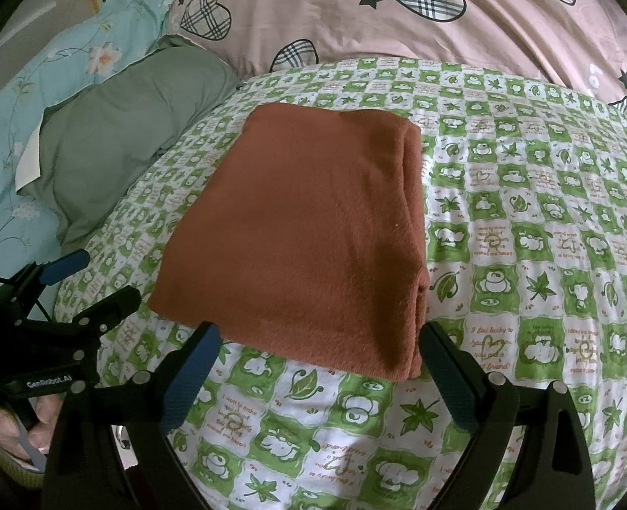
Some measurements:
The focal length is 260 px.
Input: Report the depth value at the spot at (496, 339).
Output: Somewhere near 5.3 in.
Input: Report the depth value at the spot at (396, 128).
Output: Somewhere near 9.3 in.
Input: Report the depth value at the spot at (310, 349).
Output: Somewhere near 6.3 in.
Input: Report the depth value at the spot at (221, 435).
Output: Somewhere near 5.8 in.
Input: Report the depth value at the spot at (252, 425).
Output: Somewhere near 5.9 in.
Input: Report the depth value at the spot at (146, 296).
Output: Somewhere near 9.9 in.
